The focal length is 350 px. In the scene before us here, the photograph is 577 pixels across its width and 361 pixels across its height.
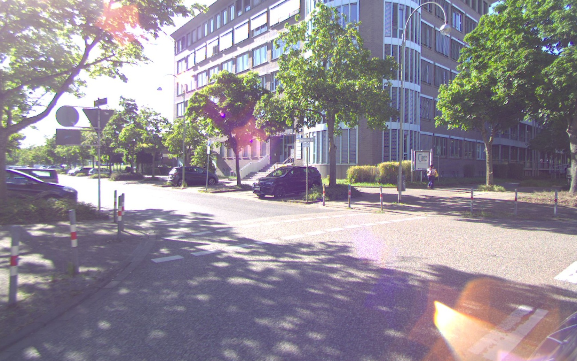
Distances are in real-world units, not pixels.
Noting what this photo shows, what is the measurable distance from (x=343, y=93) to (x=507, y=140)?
1654 inches

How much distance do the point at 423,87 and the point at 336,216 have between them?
2776cm

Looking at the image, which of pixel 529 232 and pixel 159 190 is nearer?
pixel 529 232

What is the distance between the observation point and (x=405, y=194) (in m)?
18.1

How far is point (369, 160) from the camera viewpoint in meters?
29.1

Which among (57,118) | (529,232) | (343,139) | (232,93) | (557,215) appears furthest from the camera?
(343,139)

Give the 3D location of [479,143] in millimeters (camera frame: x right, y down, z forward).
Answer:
(23571, -4453, 43204)

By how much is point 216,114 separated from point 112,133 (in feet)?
74.8

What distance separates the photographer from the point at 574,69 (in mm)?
13555

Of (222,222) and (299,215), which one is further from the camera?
(299,215)

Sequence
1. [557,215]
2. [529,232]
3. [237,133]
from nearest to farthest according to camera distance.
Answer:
[529,232]
[557,215]
[237,133]

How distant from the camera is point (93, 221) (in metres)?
9.47

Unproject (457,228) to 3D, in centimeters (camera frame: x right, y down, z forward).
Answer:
(432, 117, 899)

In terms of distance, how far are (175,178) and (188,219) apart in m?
18.0

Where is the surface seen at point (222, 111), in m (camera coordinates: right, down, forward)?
(-4.14, -4.12, 21.29)

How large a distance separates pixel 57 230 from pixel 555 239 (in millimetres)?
11033

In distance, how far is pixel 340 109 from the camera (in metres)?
18.8

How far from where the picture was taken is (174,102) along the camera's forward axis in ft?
195

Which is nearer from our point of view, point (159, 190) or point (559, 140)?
point (159, 190)

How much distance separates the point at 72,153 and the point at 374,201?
6777 centimetres

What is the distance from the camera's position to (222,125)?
23.6 meters

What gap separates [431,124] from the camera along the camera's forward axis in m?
35.1

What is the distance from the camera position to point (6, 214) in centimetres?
866
